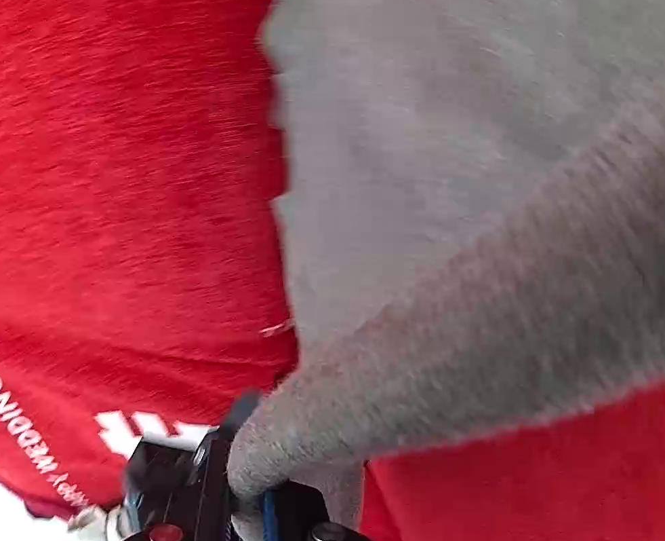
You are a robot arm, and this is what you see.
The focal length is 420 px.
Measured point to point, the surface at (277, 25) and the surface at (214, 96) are two inches apart.
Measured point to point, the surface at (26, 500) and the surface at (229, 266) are twenty-six inches apart.
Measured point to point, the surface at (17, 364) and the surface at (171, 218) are ten inches apart.
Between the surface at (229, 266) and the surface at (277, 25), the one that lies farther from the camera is the surface at (229, 266).
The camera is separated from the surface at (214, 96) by nine inches.
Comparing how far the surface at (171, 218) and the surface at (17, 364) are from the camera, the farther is the surface at (17, 364).
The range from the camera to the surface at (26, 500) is twenty-one inches.
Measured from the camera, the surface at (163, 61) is eight inches away.
